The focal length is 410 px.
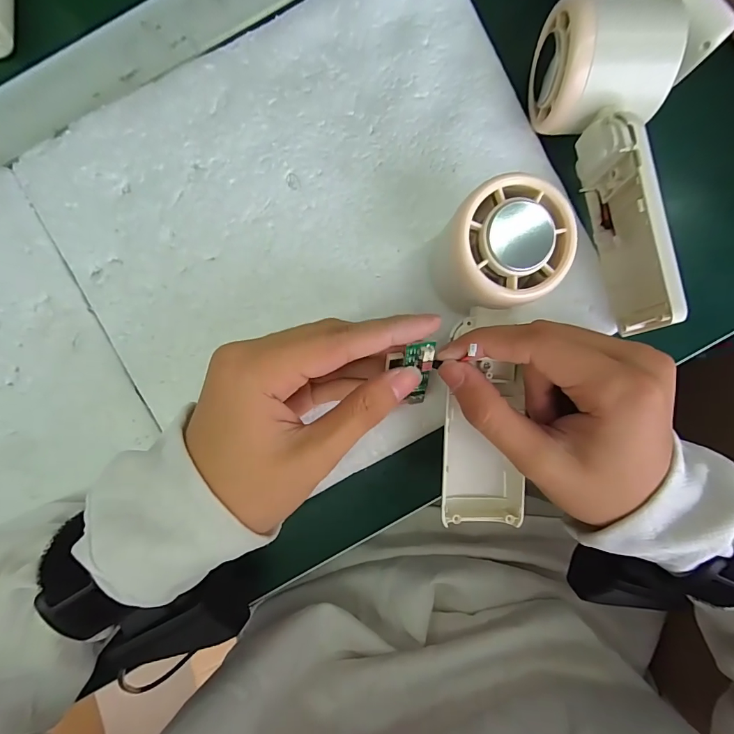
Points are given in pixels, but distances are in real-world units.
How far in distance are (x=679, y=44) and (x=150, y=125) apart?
0.270 metres

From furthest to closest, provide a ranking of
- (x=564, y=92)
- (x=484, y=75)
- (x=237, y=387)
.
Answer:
(x=484, y=75) > (x=564, y=92) > (x=237, y=387)

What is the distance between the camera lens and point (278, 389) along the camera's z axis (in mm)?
171

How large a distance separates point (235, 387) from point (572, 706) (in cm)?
27.2

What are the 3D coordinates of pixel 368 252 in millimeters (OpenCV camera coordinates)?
(1, -64, 239)

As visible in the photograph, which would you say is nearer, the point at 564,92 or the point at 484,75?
the point at 564,92

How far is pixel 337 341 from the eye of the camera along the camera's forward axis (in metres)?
0.175

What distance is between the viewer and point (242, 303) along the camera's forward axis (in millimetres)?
240

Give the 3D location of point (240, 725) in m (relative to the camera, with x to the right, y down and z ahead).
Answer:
(-0.063, 0.178, 0.191)

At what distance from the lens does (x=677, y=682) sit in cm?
28.6

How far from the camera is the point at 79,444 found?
232 mm

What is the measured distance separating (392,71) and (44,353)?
10.04 inches

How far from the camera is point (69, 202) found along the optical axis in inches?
9.58

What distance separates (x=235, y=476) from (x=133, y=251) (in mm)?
155

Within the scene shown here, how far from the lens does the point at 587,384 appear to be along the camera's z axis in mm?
165

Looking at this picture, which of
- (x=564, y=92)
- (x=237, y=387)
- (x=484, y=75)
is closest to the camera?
(x=237, y=387)

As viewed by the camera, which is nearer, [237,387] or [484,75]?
[237,387]

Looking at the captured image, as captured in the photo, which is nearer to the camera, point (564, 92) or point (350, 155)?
point (564, 92)

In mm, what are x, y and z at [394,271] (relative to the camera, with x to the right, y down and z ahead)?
(16, -54, 238)

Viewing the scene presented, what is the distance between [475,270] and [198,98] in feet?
0.621

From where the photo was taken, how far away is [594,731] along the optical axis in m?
0.210

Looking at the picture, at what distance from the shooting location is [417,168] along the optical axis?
241mm

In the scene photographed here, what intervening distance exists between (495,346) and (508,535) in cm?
24.1
